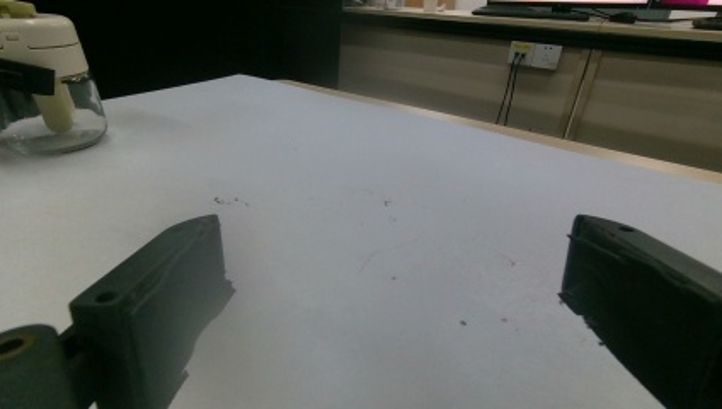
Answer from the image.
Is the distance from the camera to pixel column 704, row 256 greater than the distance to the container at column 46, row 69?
no
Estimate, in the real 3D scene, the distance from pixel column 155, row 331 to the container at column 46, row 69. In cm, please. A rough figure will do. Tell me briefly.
approx 37 centimeters
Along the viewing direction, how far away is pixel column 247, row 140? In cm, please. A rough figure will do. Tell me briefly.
Depth: 40 centimeters.
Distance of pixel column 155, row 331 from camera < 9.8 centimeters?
yes
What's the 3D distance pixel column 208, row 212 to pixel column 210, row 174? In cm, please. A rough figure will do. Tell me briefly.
Roughly 6 centimeters in a straight line.
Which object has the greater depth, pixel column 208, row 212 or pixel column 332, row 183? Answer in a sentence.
Pixel column 332, row 183 is the more distant one.
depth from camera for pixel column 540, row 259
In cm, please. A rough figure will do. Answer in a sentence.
Its depth is about 23 centimeters.
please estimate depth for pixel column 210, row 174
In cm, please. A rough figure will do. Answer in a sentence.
That's 33 centimeters.
